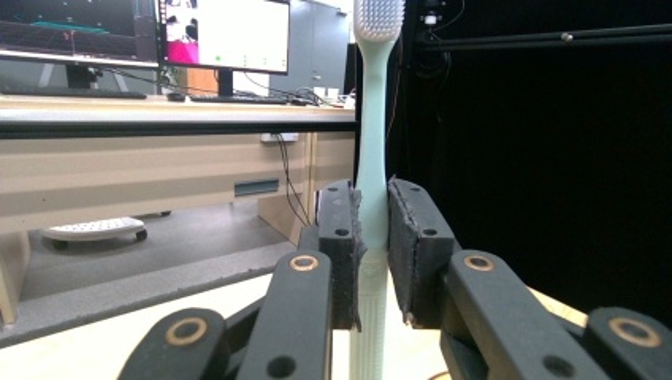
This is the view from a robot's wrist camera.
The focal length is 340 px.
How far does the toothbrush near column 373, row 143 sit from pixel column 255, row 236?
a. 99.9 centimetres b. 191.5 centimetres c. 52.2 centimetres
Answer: b
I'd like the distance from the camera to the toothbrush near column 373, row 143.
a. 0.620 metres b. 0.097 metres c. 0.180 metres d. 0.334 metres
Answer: b
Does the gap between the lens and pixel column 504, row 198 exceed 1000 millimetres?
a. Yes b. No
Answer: a
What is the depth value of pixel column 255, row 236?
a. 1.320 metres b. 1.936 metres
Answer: b
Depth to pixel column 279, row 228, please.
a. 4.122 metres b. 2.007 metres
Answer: b
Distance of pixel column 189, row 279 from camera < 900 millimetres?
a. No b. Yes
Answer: a
